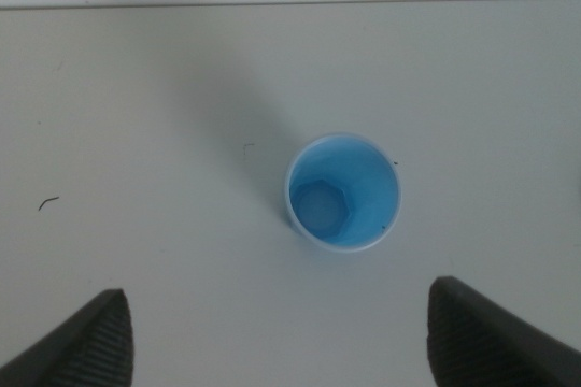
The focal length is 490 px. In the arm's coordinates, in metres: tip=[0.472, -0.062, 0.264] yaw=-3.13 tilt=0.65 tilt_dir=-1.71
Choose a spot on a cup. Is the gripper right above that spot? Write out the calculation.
Cup: at (343, 195)
Where the gripper would land: (245, 320)
Offset right in the picture ≈ 0.075 m
Offset up in the picture ≈ 0.087 m
Picture right, in the arm's axes = (cos(yaw), sin(yaw)) = (cos(-3.13), sin(-3.13)) = (-1.000, -0.012)
Picture up, in the arm's axes = (-sin(yaw), cos(yaw)) = (0.012, -1.000)
Move = offset right × picture right + offset up × picture up = 0.075 × (-1.000, -0.012) + 0.087 × (0.012, -1.000) = (-0.074, -0.088) m
Goal = tip + move = (0.472, -0.062) + (-0.074, -0.088) = (0.398, -0.150) m
Distance to move = √((-0.074)² + (-0.088)²) = 0.115 m
Lined up (within 0.02 m)? 0.115 ≥ 0.02, so no
